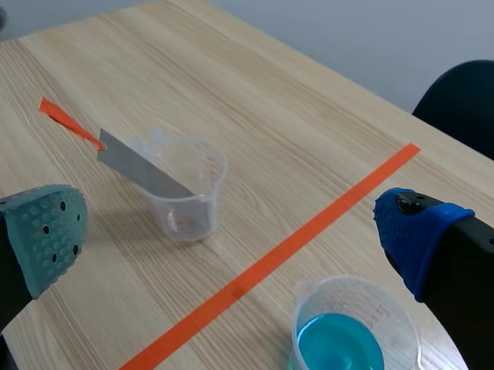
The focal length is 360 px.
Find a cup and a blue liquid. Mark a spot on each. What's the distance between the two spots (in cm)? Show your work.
Cup: pixel (188, 158), depth ≈ 40.1 cm
Blue liquid: pixel (341, 352), depth ≈ 31.7 cm
Offset in the image plane ≈ 23.9 cm
Depth offset = 40.1 - 31.7 = 8.4 cm
Distance = sqrt(offset in the image plane^2 + depth offset^2) = sqrt(23.9^2 + 8.4^2) = 25.3 cm
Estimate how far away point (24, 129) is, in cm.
50.0
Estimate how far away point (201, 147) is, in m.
0.387
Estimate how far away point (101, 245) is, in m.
0.388
